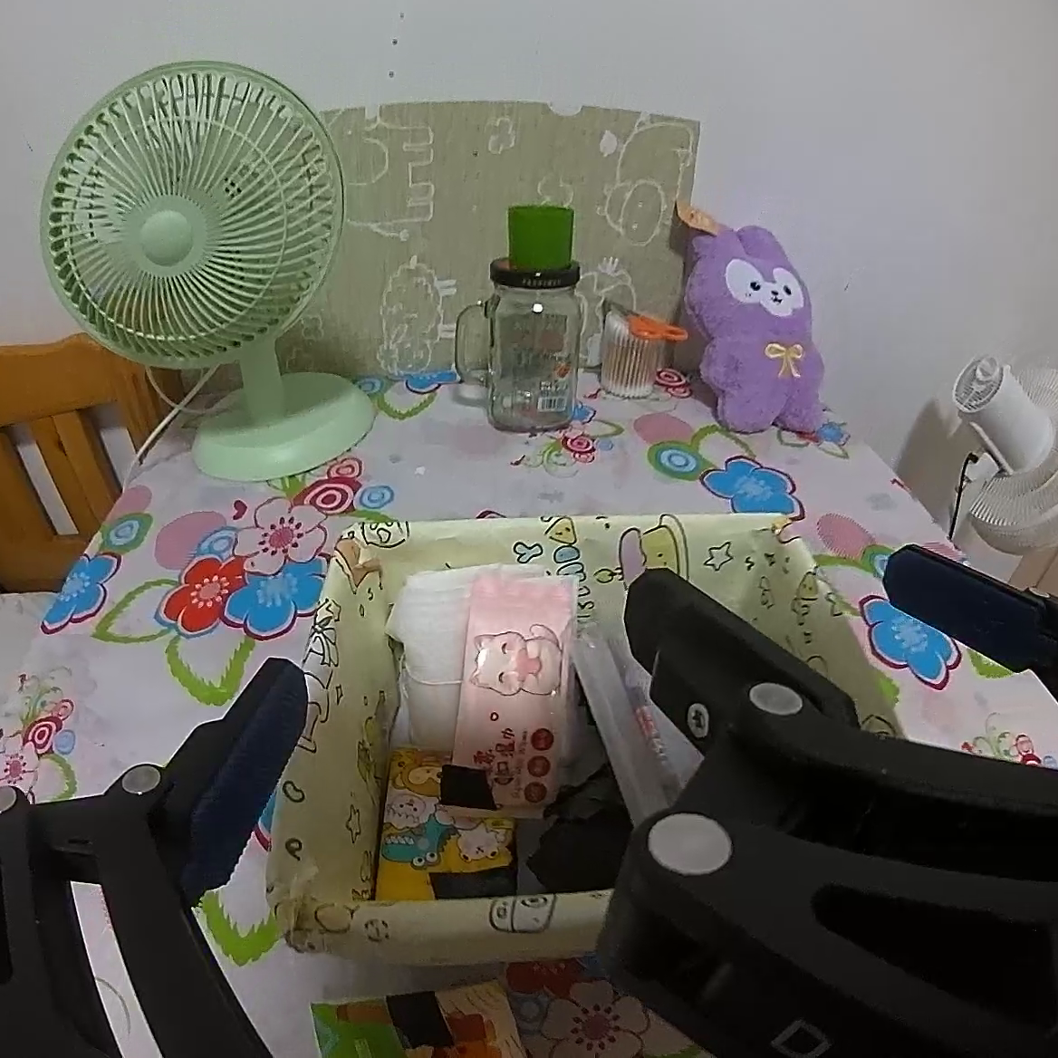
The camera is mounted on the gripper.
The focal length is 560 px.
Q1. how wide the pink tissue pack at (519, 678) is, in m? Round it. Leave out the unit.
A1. 0.04

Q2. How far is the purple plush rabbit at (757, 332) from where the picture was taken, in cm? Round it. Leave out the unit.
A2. 46

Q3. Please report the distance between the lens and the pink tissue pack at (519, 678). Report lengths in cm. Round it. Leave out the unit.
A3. 20

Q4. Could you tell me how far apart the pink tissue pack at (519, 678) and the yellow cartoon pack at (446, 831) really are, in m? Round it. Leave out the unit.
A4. 0.07

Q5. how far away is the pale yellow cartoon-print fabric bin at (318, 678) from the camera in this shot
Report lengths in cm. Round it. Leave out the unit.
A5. 17

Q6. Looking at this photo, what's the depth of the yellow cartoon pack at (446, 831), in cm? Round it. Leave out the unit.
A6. 18

